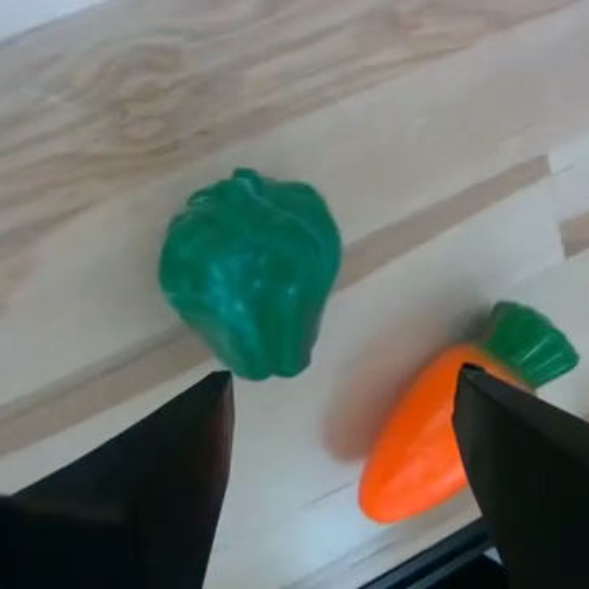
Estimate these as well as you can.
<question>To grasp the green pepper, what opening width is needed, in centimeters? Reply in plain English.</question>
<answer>Somewhere near 4.5 centimeters.</answer>
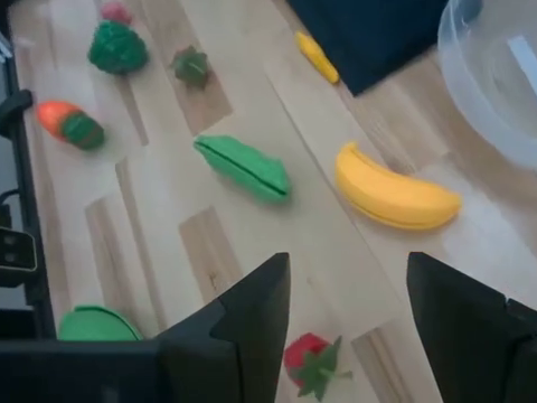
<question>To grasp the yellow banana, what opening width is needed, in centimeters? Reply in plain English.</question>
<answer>Somewhere near 3.5 centimeters.</answer>
